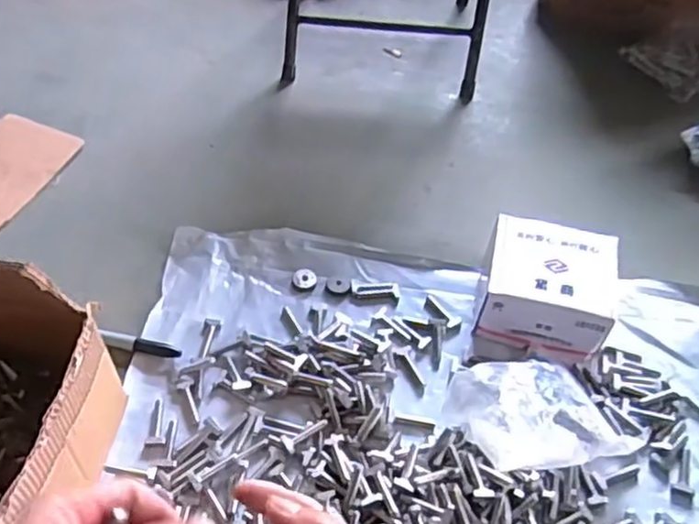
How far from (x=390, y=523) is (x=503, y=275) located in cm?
31.0

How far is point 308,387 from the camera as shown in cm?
78.5

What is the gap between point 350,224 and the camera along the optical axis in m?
0.976

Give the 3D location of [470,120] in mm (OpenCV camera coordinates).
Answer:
(196, -231, 1133)

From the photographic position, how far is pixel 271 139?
3.532ft

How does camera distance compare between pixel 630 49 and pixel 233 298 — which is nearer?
pixel 233 298

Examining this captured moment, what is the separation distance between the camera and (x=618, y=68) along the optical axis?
4.168 ft

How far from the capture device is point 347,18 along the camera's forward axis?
4.278 ft

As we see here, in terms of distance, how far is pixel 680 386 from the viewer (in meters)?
0.833

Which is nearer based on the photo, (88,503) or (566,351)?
(88,503)

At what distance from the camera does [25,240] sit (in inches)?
35.54

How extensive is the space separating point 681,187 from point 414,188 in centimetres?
38.2

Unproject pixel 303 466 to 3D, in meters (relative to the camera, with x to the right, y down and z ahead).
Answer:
(-0.049, 0.218, 0.726)

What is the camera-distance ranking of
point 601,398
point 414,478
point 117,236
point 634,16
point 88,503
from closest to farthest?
1. point 88,503
2. point 414,478
3. point 601,398
4. point 117,236
5. point 634,16

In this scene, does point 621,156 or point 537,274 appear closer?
point 537,274

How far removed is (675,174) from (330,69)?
0.581 metres

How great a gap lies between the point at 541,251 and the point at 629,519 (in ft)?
1.003

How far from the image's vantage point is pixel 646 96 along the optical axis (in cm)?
122.4

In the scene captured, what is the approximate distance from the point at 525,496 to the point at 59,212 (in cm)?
70.0

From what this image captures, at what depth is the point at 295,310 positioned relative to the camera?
867 millimetres

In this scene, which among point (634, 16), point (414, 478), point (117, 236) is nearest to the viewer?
point (414, 478)

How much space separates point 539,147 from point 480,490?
23.27 inches

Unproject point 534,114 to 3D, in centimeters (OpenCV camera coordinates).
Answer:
(30.6, -24.5, 115.9)
